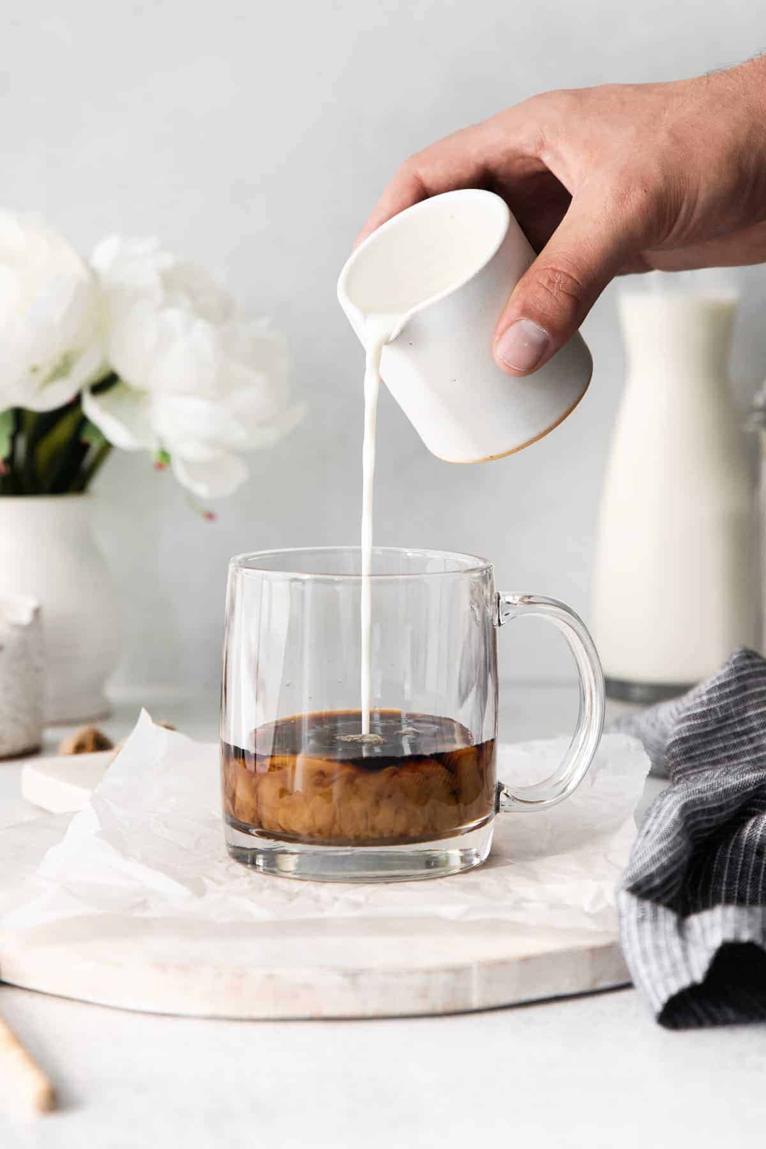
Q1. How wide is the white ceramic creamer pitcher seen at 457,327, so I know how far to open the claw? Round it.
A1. 6 cm.

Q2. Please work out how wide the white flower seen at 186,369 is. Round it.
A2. 12 cm.

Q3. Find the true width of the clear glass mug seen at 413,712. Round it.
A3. 12 cm.

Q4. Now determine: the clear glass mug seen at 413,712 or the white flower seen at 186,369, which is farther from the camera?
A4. The white flower.

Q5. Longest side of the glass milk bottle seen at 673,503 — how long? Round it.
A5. 19 cm.

